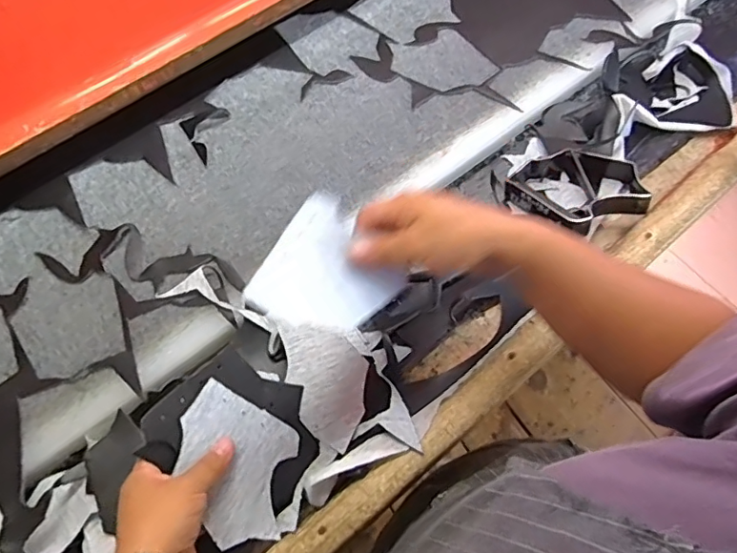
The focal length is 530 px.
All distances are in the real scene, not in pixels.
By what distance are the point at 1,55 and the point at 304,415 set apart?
444 millimetres

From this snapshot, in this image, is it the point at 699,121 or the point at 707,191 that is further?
the point at 699,121

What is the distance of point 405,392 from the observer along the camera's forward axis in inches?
20.55

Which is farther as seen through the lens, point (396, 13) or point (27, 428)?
point (396, 13)

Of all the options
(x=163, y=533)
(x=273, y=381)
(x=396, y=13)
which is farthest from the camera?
(x=396, y=13)

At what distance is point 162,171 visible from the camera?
636mm

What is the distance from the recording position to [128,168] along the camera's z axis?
2.104ft

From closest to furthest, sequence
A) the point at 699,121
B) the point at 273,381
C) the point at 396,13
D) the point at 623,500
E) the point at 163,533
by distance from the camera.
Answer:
1. the point at 623,500
2. the point at 163,533
3. the point at 273,381
4. the point at 699,121
5. the point at 396,13

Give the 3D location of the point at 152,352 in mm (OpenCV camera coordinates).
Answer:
(-215, 76, 547)

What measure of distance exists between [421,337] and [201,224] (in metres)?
0.274

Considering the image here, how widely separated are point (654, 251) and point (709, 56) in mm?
308

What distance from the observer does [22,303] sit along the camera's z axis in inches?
22.78

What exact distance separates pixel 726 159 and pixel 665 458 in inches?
18.59

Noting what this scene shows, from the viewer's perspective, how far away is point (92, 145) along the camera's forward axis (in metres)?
0.656

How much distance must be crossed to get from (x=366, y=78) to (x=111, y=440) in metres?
0.498

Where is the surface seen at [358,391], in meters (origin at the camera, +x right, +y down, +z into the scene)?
(-0.009, 0.108, 0.503)

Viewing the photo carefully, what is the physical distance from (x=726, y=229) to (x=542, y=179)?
1.359 metres

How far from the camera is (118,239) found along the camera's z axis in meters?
0.597

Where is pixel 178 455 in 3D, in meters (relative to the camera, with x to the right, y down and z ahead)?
(-0.156, 0.148, 0.452)

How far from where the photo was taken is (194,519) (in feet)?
1.329

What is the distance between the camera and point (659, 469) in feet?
0.758

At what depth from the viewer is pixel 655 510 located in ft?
0.706

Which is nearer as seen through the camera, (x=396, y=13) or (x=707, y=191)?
(x=707, y=191)
